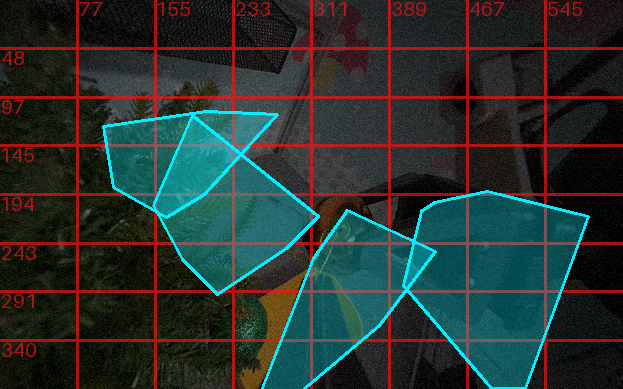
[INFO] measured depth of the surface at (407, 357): 51.4 cm
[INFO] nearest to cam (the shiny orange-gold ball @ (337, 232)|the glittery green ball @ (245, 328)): the shiny orange-gold ball
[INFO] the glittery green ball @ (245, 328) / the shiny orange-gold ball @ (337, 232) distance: 13.8 cm
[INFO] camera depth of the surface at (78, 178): 9.3 cm
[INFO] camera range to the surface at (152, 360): 15.7 cm
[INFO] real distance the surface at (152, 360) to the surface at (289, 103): 74.8 cm
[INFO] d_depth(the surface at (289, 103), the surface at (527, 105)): 65.9 cm
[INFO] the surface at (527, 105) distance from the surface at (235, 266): 26.4 cm
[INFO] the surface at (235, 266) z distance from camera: 23.2 cm
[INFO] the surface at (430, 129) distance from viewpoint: 58.7 cm
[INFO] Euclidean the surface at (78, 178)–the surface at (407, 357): 65.0 cm
